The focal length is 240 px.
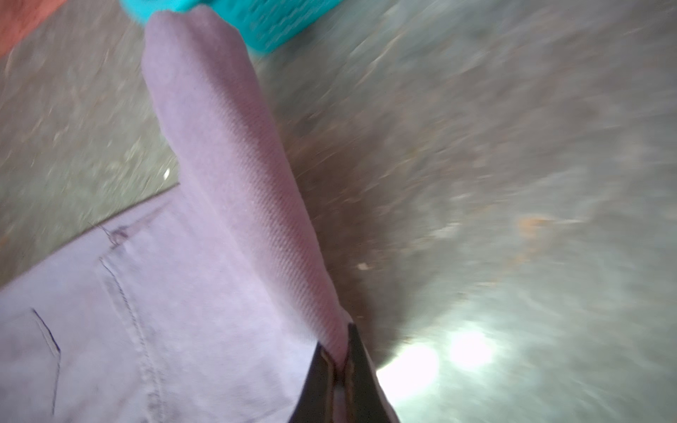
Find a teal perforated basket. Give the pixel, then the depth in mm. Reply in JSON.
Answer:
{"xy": [263, 22], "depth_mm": 193}

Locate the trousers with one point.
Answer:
(219, 146)

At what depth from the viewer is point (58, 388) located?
0.889 ft

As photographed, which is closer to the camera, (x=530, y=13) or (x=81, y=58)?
(x=530, y=13)

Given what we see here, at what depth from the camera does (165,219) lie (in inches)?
9.83

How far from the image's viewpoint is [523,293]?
0.575ft

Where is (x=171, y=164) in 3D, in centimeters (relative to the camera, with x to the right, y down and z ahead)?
(-18.1, -4.3, 26.3)

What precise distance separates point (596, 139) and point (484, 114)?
75 mm

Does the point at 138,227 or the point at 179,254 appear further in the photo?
the point at 138,227

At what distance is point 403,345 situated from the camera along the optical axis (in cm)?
19.4

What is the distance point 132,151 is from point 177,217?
0.368 ft

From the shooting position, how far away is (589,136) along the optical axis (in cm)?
17.1

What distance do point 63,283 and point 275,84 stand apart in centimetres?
33.5

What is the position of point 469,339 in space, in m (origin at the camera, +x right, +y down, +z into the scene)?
(0.104, 0.096, 0.183)

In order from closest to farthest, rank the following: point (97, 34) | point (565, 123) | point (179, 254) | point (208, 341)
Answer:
point (565, 123) < point (208, 341) < point (179, 254) < point (97, 34)

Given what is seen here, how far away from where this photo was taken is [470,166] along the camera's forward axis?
18.9cm

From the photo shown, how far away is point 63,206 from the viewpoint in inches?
12.00

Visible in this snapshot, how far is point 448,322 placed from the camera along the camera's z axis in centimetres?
18.7

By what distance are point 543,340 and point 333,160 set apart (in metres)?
0.205
